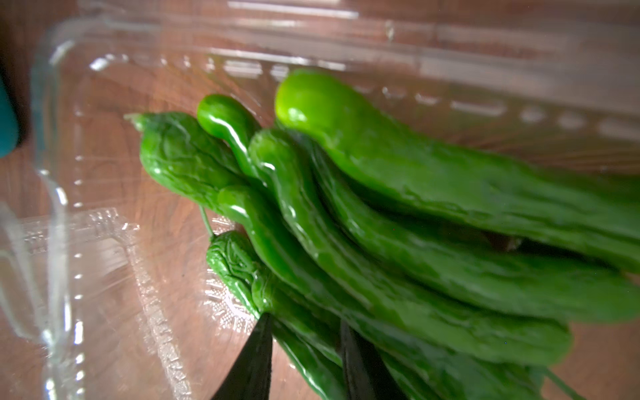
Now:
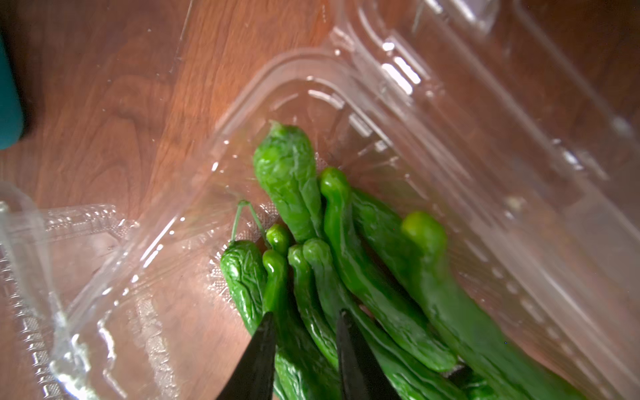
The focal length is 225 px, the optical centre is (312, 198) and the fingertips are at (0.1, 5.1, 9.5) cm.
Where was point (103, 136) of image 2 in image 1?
[91, 133]
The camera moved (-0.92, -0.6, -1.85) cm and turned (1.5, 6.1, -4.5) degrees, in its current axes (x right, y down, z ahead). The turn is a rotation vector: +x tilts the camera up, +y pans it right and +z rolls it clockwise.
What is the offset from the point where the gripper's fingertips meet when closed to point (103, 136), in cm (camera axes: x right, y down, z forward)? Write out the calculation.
In image 1: (91, 133)
Lens distortion: small
Without the rotation = (91, 133) rotated by (-1.5, -6.1, 4.5) degrees = (47, 112)
Parallax in x = 47 - 103 = -56 px
Pixels from centre = 47 - 312 = -265 px
Depth = (focal length · move right - pixels from centre · move ahead) / parallax = (225 · (-0.92) - (-265) · (-1.85)) / (-56) = (-207 - 490.25) / (-56) = -697.25 / (-56) = 12.5 cm
Right of the camera ≈ -11.7 cm
Down from the camera ≈ -3.2 cm
Offset = (right, down, depth) - fingertips = (-11.7, -3.2, 12.5) - (0.1, 5.1, 9.5) = (-11.8, -8.3, 3.0) cm
Would closing now pinch that exact spot? no
